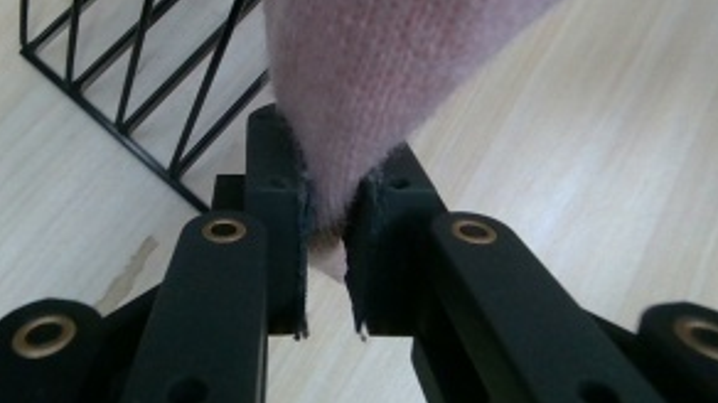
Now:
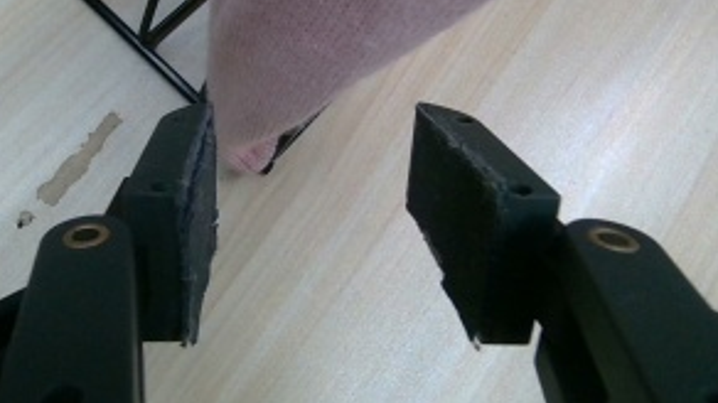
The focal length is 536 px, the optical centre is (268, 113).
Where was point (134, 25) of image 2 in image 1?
[164, 158]
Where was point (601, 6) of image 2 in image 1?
[551, 111]
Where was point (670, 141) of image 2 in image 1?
[617, 226]
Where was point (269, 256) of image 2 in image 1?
[286, 352]
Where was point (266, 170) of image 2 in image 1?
hidden
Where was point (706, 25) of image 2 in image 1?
[642, 122]
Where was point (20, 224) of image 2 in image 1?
hidden
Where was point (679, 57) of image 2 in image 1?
[621, 152]
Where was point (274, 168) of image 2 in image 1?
hidden
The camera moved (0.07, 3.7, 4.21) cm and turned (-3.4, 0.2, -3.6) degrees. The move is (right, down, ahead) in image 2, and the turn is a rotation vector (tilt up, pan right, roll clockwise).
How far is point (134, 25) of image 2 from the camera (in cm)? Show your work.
Same point in image 1: (164, 158)
Lens distortion: small
Without the rotation = (164, 158) rotated by (3.4, -0.2, 3.6) degrees = (161, 119)
Shift in y = 119 - 25 = 94 px
Pixels from centre = 119 - 113 = 6 px
Depth = (focal length * move down - pixels from centre * move ahead) / shift = (536 * 3.7 - 6 * 4.21) / 94 = (1983.2 - 25.26) / 94 = 1957.94 / 94 = 20.8 cm
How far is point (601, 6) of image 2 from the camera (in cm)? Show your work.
Same point in image 1: (551, 111)
Lens distortion: small
Without the rotation = (551, 111) rotated by (3.4, -0.2, 3.6) degrees = (549, 97)
Shift in y = 97 - 6 = 91 px
Pixels from centre = 97 - 113 = -16 px
Depth = (focal length * move down - pixels from centre * move ahead) / shift = (536 * 3.7 - (-16) * 4.21) / 91 = (1983.2 - (-67.36)) / 91 = 2050.56 / 91 = 22.5 cm
